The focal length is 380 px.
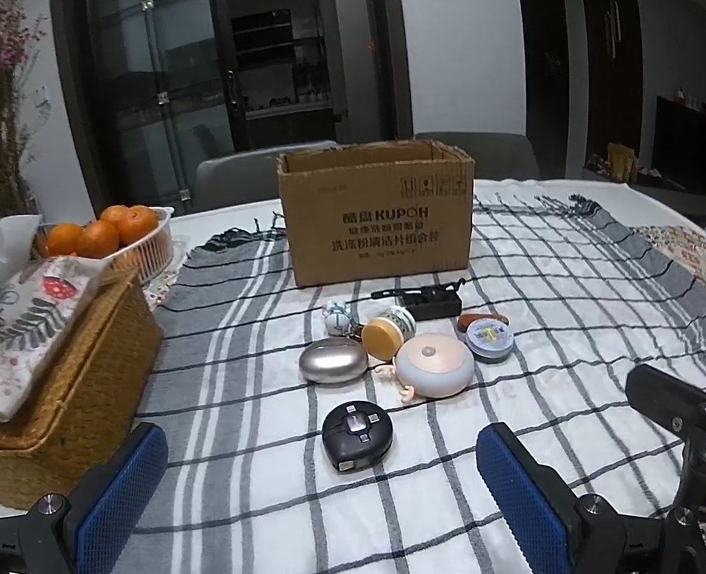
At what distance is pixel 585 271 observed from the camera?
47.3 cm

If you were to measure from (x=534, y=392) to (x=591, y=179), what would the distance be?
2.842 metres

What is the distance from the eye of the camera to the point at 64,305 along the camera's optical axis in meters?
0.257

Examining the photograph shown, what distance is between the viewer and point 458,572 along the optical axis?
6.98 inches

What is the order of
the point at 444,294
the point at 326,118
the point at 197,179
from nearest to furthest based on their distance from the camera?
the point at 444,294 < the point at 197,179 < the point at 326,118

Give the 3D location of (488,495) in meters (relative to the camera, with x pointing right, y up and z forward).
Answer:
(0.100, -0.144, 0.223)

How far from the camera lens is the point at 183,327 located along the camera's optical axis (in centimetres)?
42.1

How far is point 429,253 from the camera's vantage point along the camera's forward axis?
469 millimetres

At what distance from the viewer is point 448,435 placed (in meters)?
0.273

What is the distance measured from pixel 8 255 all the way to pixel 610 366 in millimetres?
590

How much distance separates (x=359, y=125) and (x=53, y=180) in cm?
156.2

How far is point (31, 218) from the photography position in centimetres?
25.2

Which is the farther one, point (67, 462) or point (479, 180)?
point (479, 180)

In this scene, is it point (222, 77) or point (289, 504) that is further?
point (222, 77)

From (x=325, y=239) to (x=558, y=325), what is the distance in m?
0.289

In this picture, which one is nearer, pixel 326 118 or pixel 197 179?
pixel 197 179

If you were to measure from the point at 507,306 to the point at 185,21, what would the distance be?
172.9 cm

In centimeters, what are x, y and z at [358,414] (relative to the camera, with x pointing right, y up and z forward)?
(0.5, -9.5, 26.9)

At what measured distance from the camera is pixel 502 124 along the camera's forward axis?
1.575 m

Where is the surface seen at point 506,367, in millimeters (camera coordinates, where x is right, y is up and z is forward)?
(147, -74, 330)

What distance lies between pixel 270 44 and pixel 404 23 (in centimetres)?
226.1

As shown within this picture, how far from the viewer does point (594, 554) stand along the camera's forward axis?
47mm

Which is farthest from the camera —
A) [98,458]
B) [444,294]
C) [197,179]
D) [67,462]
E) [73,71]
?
[73,71]
